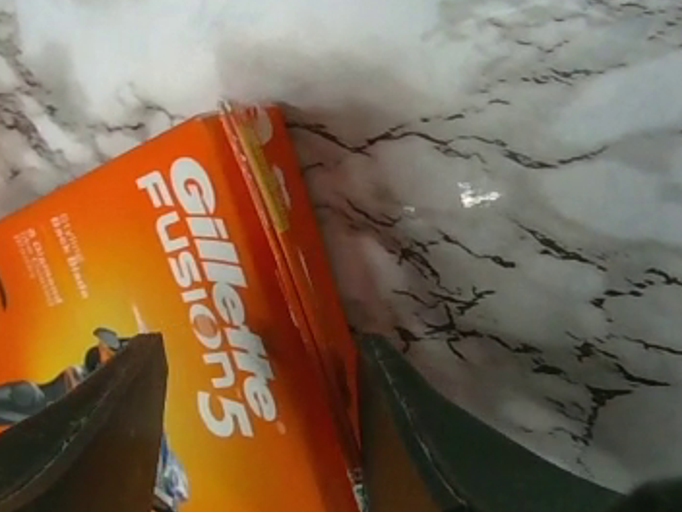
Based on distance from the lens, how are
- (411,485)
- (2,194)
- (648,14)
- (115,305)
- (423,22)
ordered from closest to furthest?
(411,485)
(648,14)
(423,22)
(115,305)
(2,194)

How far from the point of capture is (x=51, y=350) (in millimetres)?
216

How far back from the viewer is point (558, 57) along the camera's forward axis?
0.427 ft

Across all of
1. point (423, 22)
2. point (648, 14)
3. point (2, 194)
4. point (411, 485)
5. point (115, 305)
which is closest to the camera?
point (411, 485)

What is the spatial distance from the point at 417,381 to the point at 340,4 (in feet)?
0.264

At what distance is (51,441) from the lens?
3.55 inches

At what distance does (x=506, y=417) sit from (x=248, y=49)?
98 mm

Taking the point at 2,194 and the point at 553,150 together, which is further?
the point at 2,194

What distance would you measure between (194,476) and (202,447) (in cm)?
1.1

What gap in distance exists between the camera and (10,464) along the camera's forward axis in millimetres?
82

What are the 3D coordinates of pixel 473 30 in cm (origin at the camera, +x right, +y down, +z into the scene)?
(2.4, -4.1, 13.8)

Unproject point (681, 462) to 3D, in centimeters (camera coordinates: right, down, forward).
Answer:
(5.9, 3.6, 13.6)

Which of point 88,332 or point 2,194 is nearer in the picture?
point 88,332

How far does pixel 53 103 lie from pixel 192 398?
0.107 metres

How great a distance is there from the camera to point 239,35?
17.3cm

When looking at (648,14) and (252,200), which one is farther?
(252,200)

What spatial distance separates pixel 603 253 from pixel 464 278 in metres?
0.029

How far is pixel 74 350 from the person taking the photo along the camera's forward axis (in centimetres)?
20.8

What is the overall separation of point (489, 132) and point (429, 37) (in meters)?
0.021

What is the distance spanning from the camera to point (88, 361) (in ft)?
0.671

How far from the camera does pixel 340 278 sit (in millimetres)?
173

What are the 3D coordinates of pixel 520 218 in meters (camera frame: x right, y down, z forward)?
(0.033, -0.007, 0.142)

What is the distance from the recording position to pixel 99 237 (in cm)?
18.5
